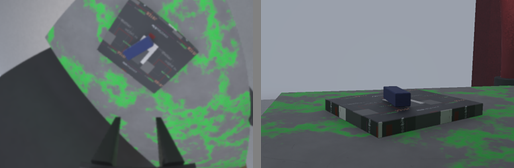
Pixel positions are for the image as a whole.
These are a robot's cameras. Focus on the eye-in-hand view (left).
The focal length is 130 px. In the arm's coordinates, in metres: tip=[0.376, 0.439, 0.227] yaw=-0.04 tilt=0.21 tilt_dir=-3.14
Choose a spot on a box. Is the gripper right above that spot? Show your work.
Box: at (153, 59)
Where the gripper would land: (156, 54)
Offset right in the picture: about -0.008 m
Offset up in the picture: about -0.016 m
Picture right, in the arm's axes = (cos(yaw), sin(yaw)) = (cos(-0.04), sin(-0.04)) = (0.999, -0.040)
Picture up, in the arm's axes = (-sin(yaw), cos(yaw)) = (0.040, 0.999)
Move = offset right * picture right + offset up * picture up = -0.008 * (0.999, -0.040) + (-0.016) * (0.040, 0.999) = (-0.009, -0.016) m
Goal = tip + move = (0.376, 0.439) + (-0.009, -0.016) = (0.367, 0.423) m
Distance to move = sqrt((-0.009)^2 + (-0.016)^2) = 0.018 m
Lined up (within 0.02 m)? 0.018 < 0.02, so yes
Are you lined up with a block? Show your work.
Block: at (138, 47)
Where the gripper would land: (156, 54)
Offset right in the picture: about -0.043 m
Offset up in the picture: about 0.021 m
Picture right, in the arm's axes = (cos(yaw), sin(yaw)) = (cos(-0.04), sin(-0.04)) = (0.999, -0.040)
Picture up, in the arm's axes = (-sin(yaw), cos(yaw)) = (0.040, 0.999)
Move = offset right * picture right + offset up * picture up = -0.043 * (0.999, -0.040) + 0.021 * (0.040, 0.999) = (-0.042, 0.023) m
Goal = tip + move = (0.376, 0.439) + (-0.042, 0.023) = (0.334, 0.462) m
Distance to move = sqrt((-0.042)^2 + 0.023^2) = 0.048 m
Lined up (within 0.02 m)? 0.048 >= 0.02, so no
